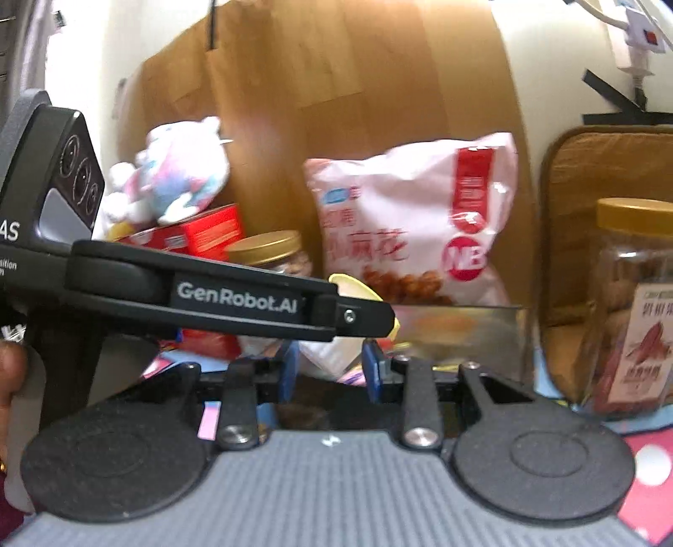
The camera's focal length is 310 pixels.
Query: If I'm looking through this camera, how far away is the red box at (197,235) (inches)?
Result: 14.2 inches
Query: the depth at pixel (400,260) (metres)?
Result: 0.302 metres
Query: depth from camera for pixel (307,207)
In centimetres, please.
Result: 41.8 centimetres
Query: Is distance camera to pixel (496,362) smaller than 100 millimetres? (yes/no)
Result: no
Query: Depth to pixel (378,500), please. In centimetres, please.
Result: 4.0 centimetres
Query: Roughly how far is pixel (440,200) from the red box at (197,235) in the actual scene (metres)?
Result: 0.282 metres
